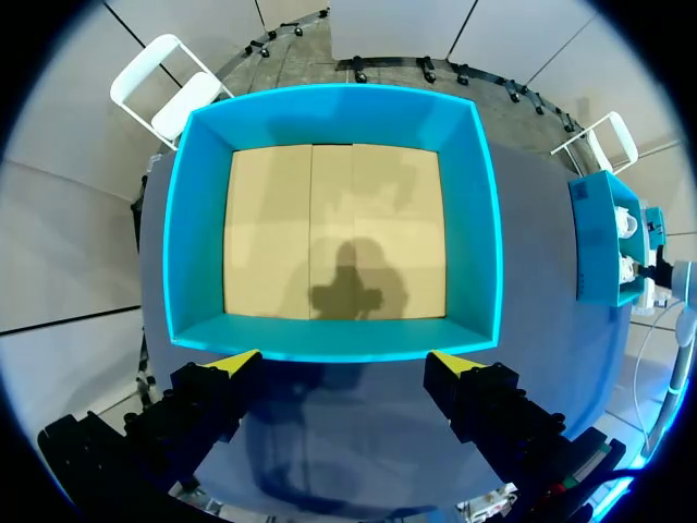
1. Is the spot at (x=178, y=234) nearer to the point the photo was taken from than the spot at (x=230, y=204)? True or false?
True.
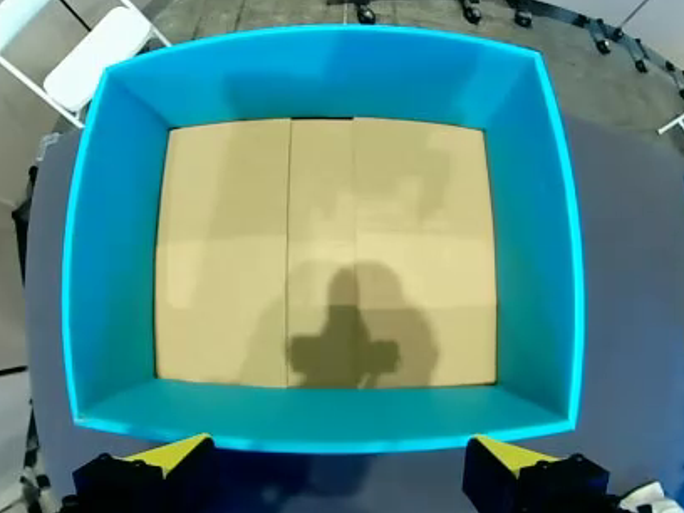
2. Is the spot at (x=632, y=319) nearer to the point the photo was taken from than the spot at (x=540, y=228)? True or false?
False.
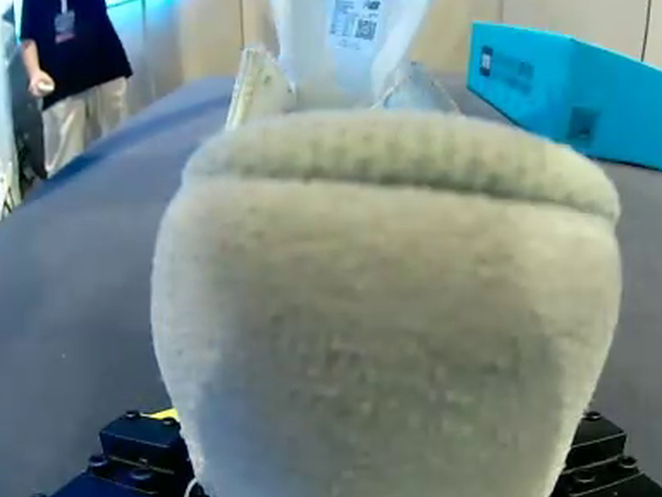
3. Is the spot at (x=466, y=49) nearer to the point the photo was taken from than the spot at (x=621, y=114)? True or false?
False.
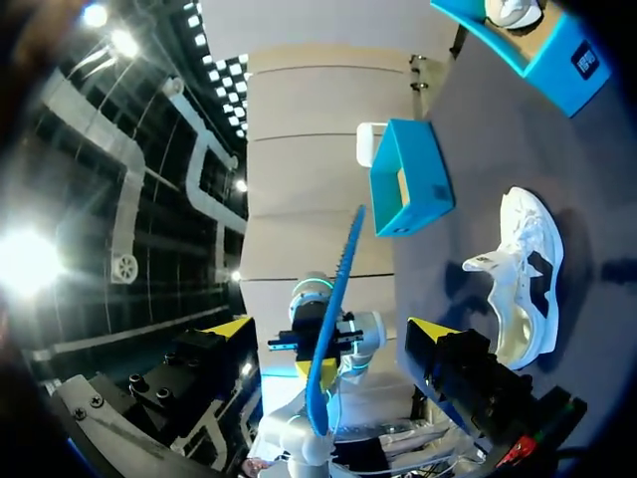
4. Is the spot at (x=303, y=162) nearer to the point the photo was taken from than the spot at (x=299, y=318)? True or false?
False.
